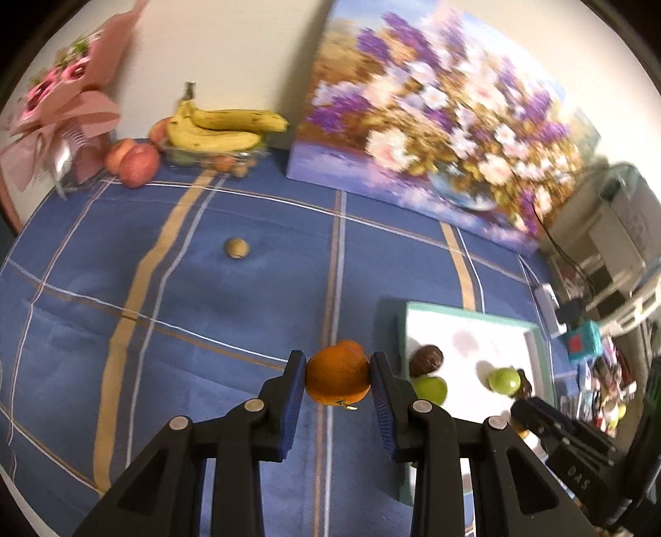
Query: Range to the small brown fruit at <236, 248> in inches? A rough figure will do. Tell me briefly.
Result: The camera is 11 inches from the small brown fruit at <236, 248>.
Query: Which one is farther, camera-wise: the spot at <352, 168> or the blue checked cloth at <207, 310>? Tell me briefly.
Result: Probably the spot at <352, 168>.
Query: For the spot at <451, 292> and the spot at <265, 270>, which is farther from the camera? Tell me briefly.
Result: The spot at <451, 292> sits farther back.
Query: What is the distance between the camera and the spot at <424, 331> in inches? A rough figure will do. Tell me briefly.
Result: 12 inches, roughly.
